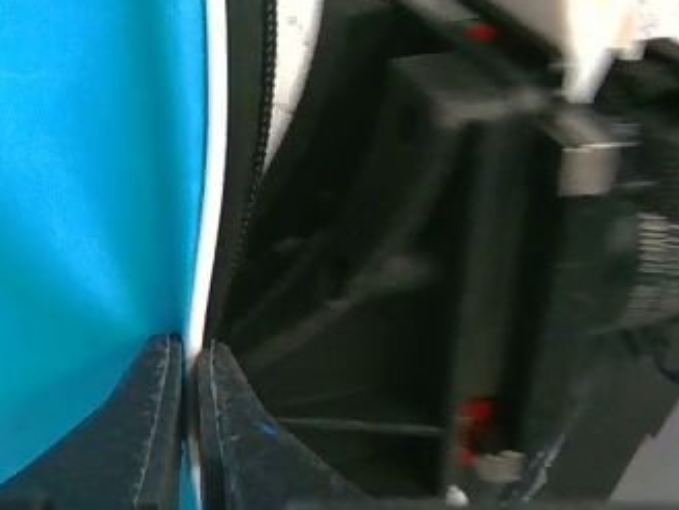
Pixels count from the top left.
> Camera distance of point (349, 310)?
Options: 15.8 cm | 30.6 cm
15.8 cm
> From this vantage point, how far off is point (465, 75)?
Options: 14.4 cm | 6.7 cm
14.4 cm
> Does the camera see point (52, 188) at a greater distance than point (531, 331)?
Options: No | Yes
No
> What's the camera's distance to point (459, 378)?
Options: 8.5 cm | 16.5 cm
16.5 cm
> Please report the distance between the lens and point (510, 296).
Options: 15.9 cm | 24.6 cm
15.9 cm
> Report the depth value at point (632, 465).
Options: 45.1 cm | 15.5 cm | 26.5 cm
45.1 cm
